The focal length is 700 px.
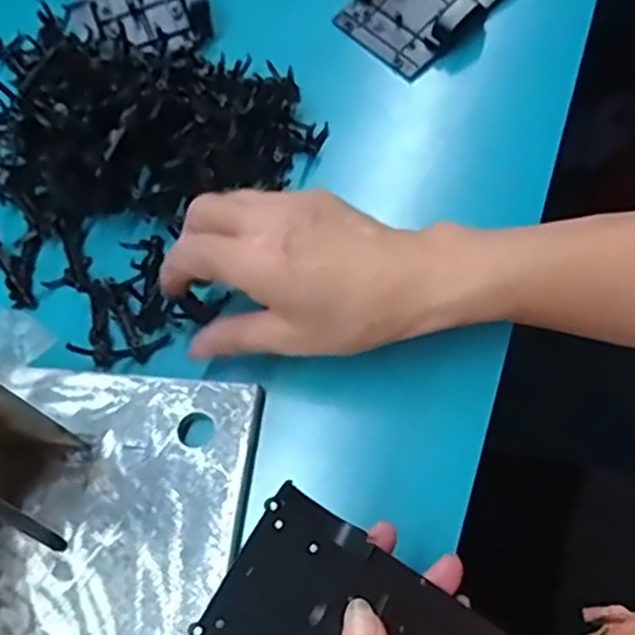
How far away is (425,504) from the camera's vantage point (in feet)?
1.099

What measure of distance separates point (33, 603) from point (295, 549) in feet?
0.498

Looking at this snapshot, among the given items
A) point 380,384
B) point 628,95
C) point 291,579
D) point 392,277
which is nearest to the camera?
point 291,579

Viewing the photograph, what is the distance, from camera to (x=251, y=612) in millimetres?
241

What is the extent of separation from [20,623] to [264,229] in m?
0.214

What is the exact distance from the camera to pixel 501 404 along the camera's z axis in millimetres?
591

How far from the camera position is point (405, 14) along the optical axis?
46.2cm

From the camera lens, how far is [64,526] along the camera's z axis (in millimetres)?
341

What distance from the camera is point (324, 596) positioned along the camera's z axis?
0.250 meters

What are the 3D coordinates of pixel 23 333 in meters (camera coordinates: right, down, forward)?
(-0.140, 0.011, 0.358)

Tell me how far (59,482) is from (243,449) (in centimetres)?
9.2

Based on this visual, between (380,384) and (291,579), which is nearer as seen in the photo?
(291,579)

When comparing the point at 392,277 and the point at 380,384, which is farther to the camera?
the point at 380,384

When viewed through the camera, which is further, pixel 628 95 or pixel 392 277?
pixel 628 95

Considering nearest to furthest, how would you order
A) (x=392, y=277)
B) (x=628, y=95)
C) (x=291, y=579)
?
(x=291, y=579), (x=392, y=277), (x=628, y=95)

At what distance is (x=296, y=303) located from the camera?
32.1 centimetres

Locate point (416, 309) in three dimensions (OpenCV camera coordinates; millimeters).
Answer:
(45, -2, 317)

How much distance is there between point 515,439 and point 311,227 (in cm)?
33.2

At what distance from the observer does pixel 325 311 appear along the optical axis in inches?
12.56

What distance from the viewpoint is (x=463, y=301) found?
0.316 meters

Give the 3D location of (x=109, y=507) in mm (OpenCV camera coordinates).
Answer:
(-100, 94, 343)

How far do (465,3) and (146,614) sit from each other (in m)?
0.388

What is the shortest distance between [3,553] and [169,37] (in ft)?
1.047
